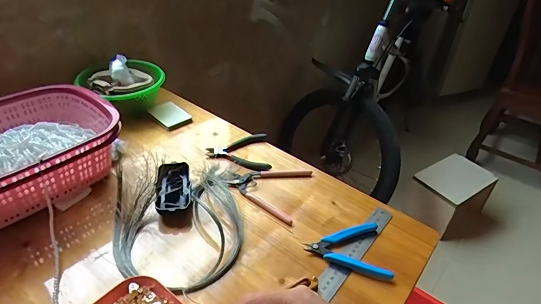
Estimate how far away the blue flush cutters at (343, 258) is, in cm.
52.0
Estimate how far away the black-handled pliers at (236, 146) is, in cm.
68.4
